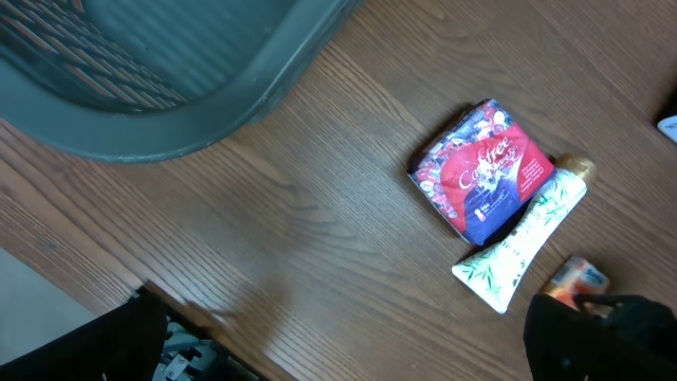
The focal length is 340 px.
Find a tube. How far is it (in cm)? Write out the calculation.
Position in the image: (492, 270)
Edge pixels: (476, 292), (589, 160)
Size in pixels = sqrt((589 - 476)^2 + (292 - 160)^2) = 174 px
True size ≈ 21.6 cm
Depth = focal length * true size / size in pixels = 340 * 21.6 / 174 = 42.2 cm
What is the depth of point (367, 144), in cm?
42.1
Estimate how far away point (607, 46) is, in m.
0.455
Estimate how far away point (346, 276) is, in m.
0.426
